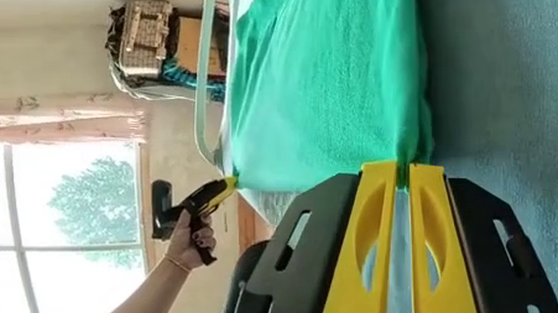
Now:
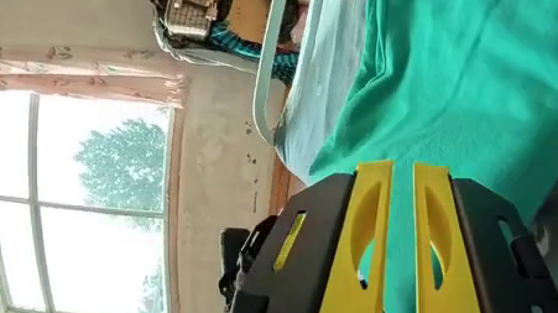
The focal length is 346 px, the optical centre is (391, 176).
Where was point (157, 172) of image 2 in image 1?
[132, 209]
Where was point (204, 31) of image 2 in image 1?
[156, 69]
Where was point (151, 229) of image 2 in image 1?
[132, 266]
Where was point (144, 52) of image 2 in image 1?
[104, 94]
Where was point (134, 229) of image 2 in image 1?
[116, 267]
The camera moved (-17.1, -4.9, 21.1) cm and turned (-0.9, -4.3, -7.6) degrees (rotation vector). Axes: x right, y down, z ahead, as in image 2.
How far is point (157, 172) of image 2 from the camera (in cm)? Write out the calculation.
In image 1: (132, 209)
Lens distortion: too large to triangulate
Depth ≈ 261.6 cm
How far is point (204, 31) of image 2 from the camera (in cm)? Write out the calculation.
In image 1: (156, 69)
Lens distortion: too large to triangulate
Depth ≈ 180.8 cm
